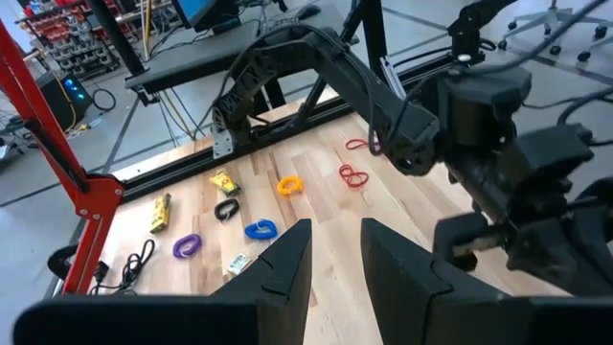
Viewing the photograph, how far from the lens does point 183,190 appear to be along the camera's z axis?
2.352ft

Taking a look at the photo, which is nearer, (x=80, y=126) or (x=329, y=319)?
(x=329, y=319)

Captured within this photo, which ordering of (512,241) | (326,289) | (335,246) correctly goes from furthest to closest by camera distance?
1. (335,246)
2. (326,289)
3. (512,241)

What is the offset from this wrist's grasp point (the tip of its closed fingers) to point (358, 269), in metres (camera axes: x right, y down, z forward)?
(0.060, 0.115, 0.331)

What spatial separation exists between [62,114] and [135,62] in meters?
3.96

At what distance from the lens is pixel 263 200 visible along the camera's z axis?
2.008ft

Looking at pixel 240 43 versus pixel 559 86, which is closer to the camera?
pixel 240 43

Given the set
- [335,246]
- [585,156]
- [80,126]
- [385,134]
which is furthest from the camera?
[80,126]

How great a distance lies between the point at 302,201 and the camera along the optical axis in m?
0.58

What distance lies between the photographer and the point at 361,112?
15.88 inches

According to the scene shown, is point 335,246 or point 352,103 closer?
point 352,103

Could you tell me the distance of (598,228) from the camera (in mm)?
240

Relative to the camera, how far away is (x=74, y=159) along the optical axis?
0.31 m

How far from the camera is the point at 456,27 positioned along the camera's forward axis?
750mm

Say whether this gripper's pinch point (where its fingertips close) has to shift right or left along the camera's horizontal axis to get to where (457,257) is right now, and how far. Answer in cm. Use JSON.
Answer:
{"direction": "right", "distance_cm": 11.8}

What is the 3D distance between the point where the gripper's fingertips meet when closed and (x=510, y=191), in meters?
0.23

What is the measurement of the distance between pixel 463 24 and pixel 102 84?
6028 mm

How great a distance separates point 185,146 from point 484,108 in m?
0.76

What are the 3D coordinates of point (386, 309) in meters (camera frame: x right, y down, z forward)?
(0.020, 0.035, 0.082)

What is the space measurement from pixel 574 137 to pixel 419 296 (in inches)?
10.08

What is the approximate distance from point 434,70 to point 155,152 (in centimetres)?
287.3

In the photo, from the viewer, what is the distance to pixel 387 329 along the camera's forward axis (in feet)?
0.27

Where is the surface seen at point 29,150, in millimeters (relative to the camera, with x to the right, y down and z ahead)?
(-3632, -318, 3982)

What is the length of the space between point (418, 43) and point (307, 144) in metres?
3.12

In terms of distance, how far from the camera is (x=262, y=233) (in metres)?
0.54

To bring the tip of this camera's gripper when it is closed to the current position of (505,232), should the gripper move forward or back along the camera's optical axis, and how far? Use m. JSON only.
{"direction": "forward", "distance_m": 0.156}

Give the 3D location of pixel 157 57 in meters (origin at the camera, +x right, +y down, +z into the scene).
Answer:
(-0.579, -0.448, 1.176)
